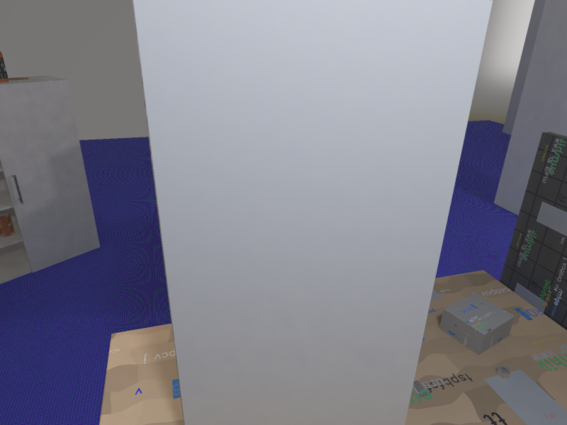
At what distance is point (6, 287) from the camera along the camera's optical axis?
1.965 m

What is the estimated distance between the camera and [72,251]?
7.269 ft

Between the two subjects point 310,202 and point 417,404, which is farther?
point 417,404

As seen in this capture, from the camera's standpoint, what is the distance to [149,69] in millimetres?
344

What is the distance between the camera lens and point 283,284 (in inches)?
17.47

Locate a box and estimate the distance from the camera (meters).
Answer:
(476, 323), 0.752 meters

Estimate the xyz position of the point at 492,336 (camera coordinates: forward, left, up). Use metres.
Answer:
(0.748, -0.392, -0.234)

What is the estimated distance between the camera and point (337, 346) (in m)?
0.486

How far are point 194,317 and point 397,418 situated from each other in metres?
0.317

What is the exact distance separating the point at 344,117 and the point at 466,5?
135 millimetres

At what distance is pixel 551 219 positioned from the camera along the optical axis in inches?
35.65

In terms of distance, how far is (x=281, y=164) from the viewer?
0.386 m

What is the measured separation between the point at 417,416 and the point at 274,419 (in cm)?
24.3

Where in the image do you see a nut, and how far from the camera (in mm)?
[503, 372], 695 mm

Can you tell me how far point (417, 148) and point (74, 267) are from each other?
7.168 feet

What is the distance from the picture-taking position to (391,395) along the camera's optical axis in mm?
526

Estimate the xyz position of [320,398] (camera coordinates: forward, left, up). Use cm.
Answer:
(52.0, -4.8, -24.3)

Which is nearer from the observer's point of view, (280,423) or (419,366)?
(280,423)

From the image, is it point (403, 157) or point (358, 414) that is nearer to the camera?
point (403, 157)
